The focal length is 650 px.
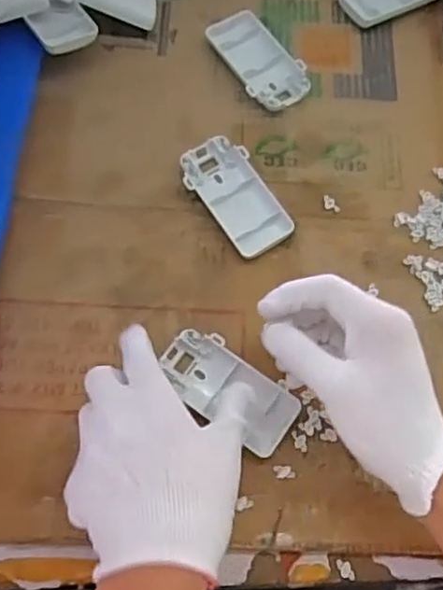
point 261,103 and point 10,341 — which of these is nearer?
point 10,341

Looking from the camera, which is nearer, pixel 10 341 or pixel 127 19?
pixel 10 341

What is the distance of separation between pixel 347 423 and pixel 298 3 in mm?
372

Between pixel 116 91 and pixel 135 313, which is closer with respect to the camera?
pixel 135 313

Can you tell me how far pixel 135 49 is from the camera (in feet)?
1.76

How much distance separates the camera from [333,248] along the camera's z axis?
0.48m

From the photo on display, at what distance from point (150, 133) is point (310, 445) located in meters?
0.26

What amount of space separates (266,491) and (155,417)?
0.333 feet

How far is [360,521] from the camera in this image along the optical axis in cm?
42.0

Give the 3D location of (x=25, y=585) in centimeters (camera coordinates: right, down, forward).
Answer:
(-12.0, 17.9, 40.4)

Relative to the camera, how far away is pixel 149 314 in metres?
0.46

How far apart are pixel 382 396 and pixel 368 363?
20mm

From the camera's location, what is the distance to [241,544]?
16.19 inches

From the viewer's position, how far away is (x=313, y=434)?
17.13 inches

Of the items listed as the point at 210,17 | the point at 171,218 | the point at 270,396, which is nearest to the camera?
the point at 270,396

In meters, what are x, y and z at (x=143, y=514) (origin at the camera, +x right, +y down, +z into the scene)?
(-0.041, 0.116, 0.343)

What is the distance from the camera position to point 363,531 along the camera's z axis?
417 mm

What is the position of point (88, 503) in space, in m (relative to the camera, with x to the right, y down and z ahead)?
(-0.073, 0.115, 0.360)

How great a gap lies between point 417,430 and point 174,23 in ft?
1.27

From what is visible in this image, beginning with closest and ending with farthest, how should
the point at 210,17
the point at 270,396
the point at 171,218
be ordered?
the point at 270,396
the point at 171,218
the point at 210,17

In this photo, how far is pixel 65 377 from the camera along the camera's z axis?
447 millimetres

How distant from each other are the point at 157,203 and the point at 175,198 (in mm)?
14

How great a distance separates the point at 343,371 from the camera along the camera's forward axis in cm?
37.6
